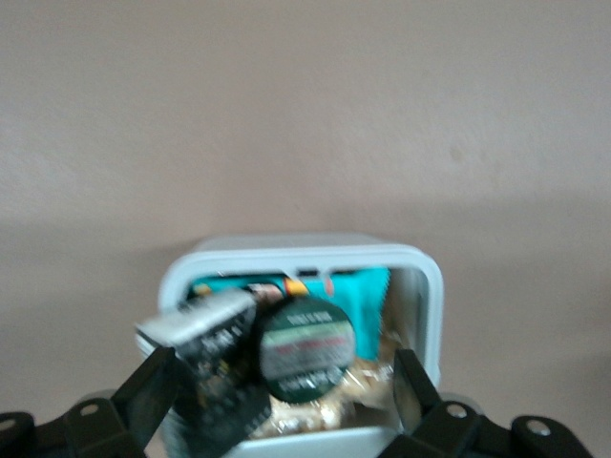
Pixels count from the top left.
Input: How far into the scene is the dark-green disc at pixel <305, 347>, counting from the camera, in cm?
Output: approx. 18.7 centimeters
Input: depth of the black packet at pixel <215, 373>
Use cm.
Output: approx. 16.9 centimeters
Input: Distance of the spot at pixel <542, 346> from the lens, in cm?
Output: approx. 36.0 centimeters
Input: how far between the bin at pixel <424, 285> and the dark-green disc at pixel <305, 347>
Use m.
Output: approx. 0.075 meters
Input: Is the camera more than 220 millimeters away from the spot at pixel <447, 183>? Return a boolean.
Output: true
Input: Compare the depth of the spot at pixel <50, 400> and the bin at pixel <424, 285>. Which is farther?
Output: the spot at pixel <50, 400>
